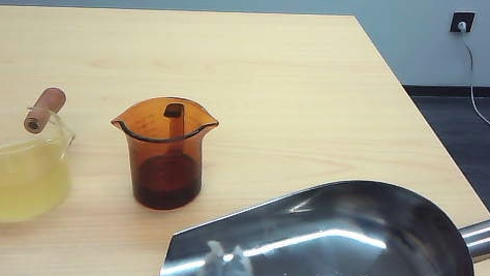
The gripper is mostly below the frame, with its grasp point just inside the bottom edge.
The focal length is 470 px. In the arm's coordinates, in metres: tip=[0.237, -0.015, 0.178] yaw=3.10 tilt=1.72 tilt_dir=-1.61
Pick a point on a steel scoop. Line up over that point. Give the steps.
Steel scoop: at (347, 248)
Going straight down, the gripper lands: below the picture
Error right in the picture: about 0.057 m
Error up in the picture: about 0.143 m
Picture right, in the arm's axes = (cos(yaw), sin(yaw)) = (cos(3.10), sin(3.10)) = (-0.999, 0.042)
Picture up, in the arm's axes = (-sin(yaw), cos(yaw)) = (-0.042, -0.999)
Move = error right * picture right + error up * picture up = 0.057 * (-0.999, 0.042) + 0.143 * (-0.042, -0.999) = (-0.063, -0.140) m
Target = tip + move = (0.237, -0.015) + (-0.063, -0.140) = (0.174, -0.155) m
Length of the move = sqrt((-0.063)^2 + (-0.140)^2) = 0.154 m
Lined up to begin with (within 0.02 m)? 0.154 >= 0.02, so no
